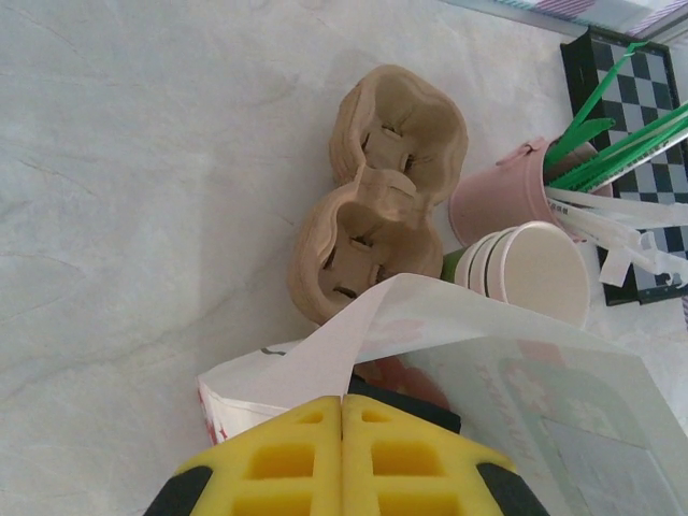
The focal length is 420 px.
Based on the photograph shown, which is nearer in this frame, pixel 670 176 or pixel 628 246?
pixel 628 246

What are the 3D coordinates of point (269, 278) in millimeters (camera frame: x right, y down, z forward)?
(-57, 16, 351)

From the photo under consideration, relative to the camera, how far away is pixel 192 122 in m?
0.341

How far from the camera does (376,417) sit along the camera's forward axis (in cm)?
8.0

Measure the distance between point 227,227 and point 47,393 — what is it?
0.167 meters

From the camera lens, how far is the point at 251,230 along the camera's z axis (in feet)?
1.147

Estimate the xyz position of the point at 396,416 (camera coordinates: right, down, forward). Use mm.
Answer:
(11, 29, 79)

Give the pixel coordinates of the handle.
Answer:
(355,323)

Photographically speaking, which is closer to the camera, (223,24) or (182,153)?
(182,153)

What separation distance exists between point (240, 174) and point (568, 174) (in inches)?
11.61

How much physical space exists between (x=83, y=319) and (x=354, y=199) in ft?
0.679

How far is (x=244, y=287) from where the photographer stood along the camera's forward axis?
1.119ft

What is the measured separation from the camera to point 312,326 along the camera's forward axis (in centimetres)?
36.2

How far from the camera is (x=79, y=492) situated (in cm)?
27.5

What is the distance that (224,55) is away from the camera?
14.20 inches

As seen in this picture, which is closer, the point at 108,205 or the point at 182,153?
the point at 108,205

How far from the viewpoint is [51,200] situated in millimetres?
291

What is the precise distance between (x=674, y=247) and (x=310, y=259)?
527 mm
